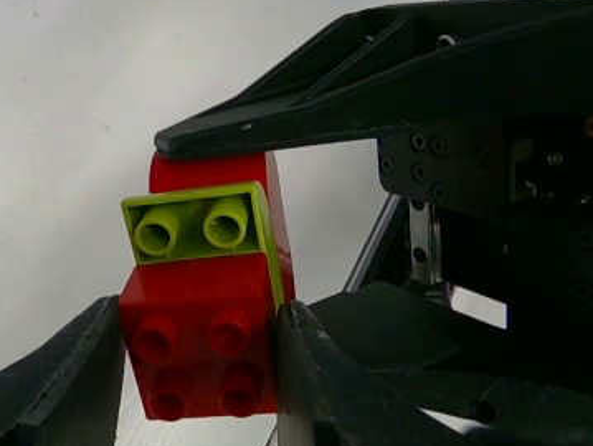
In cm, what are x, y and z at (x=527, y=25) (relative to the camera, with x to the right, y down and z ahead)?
(4.8, -4.2, 14.4)

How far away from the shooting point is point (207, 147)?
0.163 metres

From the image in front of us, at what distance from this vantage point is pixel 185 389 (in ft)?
0.445

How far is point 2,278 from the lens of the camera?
29.4cm

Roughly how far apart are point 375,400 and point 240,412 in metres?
0.057

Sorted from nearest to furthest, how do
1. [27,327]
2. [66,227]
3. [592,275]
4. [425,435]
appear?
[425,435]
[592,275]
[27,327]
[66,227]

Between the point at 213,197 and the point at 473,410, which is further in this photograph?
the point at 473,410

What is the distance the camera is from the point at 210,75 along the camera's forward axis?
409mm

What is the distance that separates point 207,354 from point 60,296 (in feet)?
0.685

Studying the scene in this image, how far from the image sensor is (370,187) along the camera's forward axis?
1.760 feet

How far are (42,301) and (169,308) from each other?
0.206 meters

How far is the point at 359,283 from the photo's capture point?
1.691ft

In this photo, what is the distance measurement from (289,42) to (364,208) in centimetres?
14.4

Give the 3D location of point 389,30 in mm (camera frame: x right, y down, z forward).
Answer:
(25, -53, 183)

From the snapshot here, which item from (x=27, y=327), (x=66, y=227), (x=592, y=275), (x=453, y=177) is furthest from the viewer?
(x=66, y=227)

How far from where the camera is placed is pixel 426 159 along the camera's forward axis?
0.206 meters

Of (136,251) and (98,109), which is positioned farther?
(98,109)

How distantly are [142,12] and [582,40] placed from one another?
0.948ft

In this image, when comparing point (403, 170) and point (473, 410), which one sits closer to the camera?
point (473, 410)

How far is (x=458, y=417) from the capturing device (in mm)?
187

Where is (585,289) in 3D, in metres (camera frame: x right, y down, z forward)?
(0.074, 0.018, 0.176)

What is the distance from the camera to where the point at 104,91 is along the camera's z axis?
1.139ft

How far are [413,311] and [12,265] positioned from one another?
0.641 feet
